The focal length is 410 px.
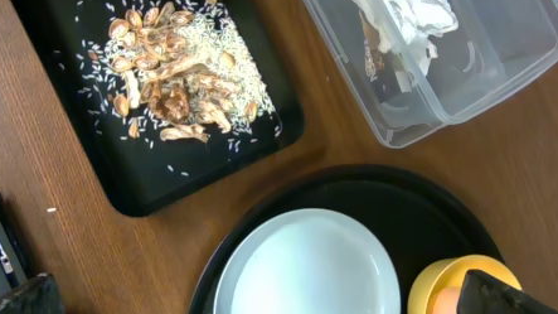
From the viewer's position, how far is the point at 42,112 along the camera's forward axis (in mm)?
349

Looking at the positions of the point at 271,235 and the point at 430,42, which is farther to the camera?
the point at 430,42

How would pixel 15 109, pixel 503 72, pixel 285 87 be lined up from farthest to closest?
pixel 503 72 > pixel 285 87 > pixel 15 109

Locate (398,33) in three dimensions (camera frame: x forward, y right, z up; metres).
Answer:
(0.354, 0.103, 0.106)

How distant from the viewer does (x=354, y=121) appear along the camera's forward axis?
439 mm

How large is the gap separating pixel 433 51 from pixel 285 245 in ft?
0.893

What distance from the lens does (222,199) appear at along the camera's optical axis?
1.279ft

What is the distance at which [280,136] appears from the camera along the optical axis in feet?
1.349

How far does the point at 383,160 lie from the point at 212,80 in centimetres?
20.1

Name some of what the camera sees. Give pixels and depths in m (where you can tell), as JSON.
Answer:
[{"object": "food scraps", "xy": [175, 72], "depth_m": 0.380}, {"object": "clear box", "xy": [515, 35]}]

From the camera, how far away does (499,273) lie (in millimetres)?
412

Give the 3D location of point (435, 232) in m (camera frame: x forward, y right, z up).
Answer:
(0.452, 0.170, -0.082)

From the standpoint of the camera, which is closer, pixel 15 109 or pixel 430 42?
pixel 15 109

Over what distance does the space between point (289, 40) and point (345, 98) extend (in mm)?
86

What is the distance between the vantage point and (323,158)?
42.4cm

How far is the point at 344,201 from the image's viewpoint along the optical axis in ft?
1.390

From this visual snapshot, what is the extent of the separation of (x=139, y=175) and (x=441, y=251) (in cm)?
32.7

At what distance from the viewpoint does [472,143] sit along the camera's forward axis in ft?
1.583
